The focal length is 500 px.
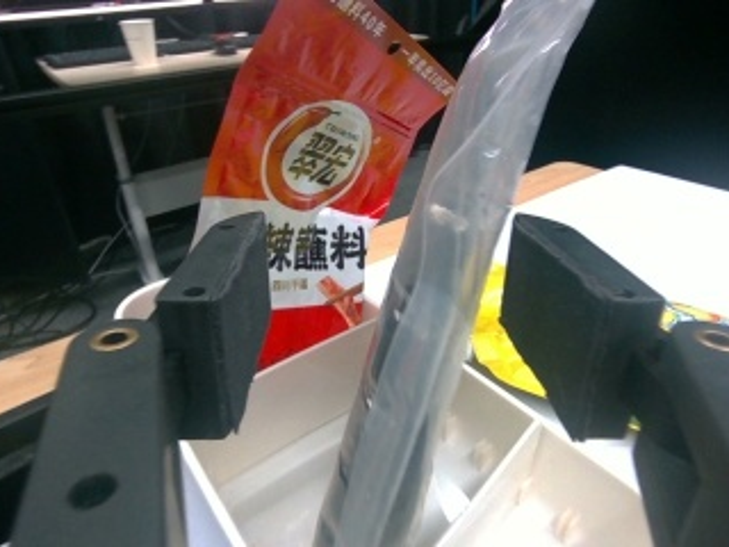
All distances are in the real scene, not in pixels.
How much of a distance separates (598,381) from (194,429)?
0.067 metres

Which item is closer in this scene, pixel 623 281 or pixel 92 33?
pixel 623 281

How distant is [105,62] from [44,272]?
705mm

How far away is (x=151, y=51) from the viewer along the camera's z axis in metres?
1.185

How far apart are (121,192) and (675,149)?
1.443 meters

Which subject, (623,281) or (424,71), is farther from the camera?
(424,71)

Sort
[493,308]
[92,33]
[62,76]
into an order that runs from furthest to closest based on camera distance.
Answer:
[92,33] > [62,76] > [493,308]

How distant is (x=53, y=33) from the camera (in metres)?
1.290

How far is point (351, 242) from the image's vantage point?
0.310 metres

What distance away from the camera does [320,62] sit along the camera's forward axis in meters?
0.221

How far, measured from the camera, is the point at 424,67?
27.0 cm

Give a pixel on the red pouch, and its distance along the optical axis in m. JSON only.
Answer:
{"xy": [331, 149], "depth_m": 0.271}

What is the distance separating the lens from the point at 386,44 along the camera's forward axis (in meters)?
0.241

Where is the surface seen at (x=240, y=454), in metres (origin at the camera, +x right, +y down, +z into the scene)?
(-0.064, 0.094, 0.255)

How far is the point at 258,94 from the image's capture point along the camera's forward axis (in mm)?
206

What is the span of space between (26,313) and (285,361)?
1.663m

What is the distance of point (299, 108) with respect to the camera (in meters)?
0.232

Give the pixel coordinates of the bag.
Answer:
(468, 206)

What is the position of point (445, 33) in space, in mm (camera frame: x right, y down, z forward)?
(400, -1192, 2448)
